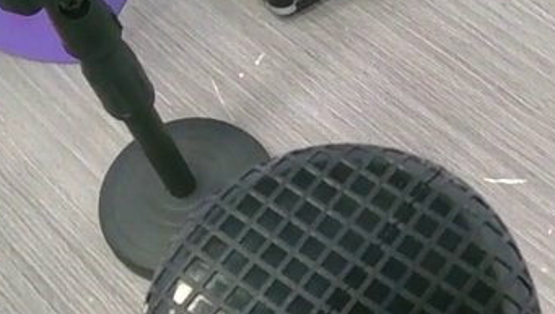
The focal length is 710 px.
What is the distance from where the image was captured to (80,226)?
1.479ft

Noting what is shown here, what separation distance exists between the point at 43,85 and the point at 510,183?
0.319 metres

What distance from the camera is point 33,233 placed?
454 millimetres

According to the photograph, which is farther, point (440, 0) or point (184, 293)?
point (440, 0)

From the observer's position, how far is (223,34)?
0.509m

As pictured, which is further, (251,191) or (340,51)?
(340,51)

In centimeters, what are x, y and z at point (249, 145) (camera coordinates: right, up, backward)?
(-1.5, 0.6, -44.5)

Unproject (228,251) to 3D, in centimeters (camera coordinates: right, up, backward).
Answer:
(-0.6, -1.2, -9.0)

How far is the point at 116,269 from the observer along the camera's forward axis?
43.2 cm

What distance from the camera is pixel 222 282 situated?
0.288ft

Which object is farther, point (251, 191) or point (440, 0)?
point (440, 0)

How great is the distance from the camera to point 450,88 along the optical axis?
45.6cm

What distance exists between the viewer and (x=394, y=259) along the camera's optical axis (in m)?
0.084

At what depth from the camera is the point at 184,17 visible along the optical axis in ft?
1.716

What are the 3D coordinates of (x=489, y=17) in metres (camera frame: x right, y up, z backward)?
(0.147, 0.097, -0.481)

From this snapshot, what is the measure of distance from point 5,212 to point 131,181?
0.288ft

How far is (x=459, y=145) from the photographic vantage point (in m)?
0.434

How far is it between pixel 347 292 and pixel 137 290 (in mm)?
356

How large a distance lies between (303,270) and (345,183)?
0.043 ft

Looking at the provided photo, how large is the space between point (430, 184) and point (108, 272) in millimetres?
369

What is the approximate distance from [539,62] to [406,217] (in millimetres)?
407
